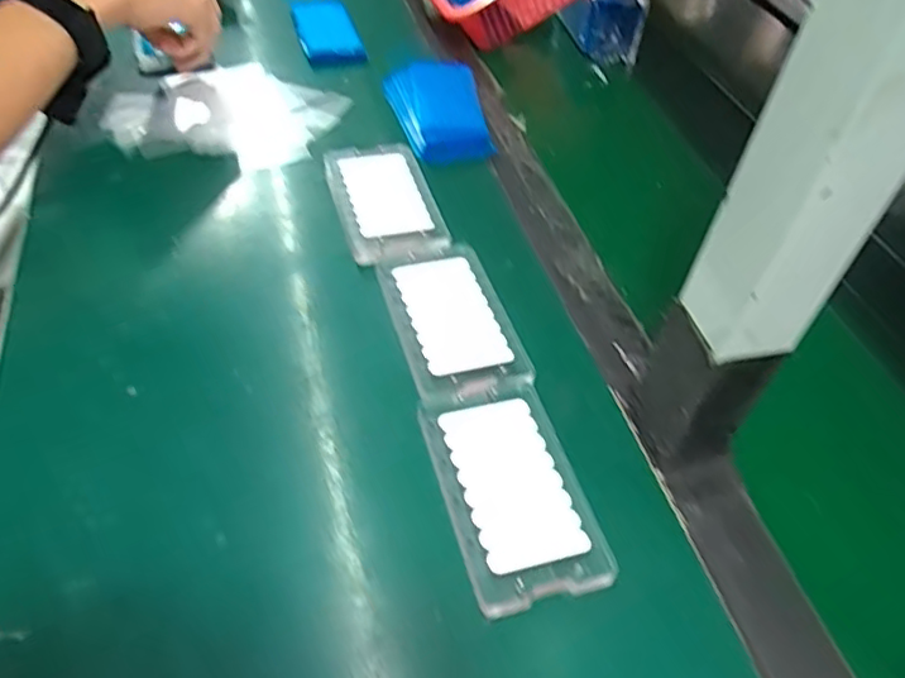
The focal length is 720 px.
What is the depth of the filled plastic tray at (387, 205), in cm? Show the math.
Edge pixels: (354, 148), (393, 257)
Actual size ≈ 8.7 cm
Apparent size = sqrt((393 - 354)^2 + (257 - 148)^2) = 116 px
Depth = focal length * actual size / apparent size = 720 * 8.7 / 116 = 54.0 cm
